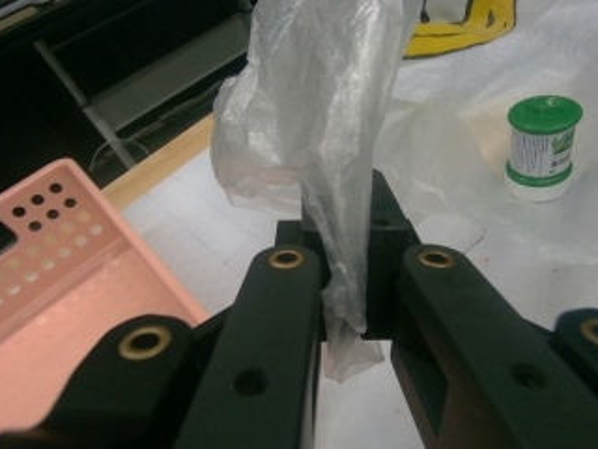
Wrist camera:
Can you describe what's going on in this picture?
A dark gripper is holding a crumpled, see-through plastic bag or sheet above a pale work surface. A pink plastic basket sits on the left, and a small container with a green top stands on the right. Behind them are a wooden edge and a dark area in the background.
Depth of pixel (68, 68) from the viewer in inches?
55.3 in
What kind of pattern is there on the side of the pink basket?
It has rows of small round holes.
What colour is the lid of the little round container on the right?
The lid is green.
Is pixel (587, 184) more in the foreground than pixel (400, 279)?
no
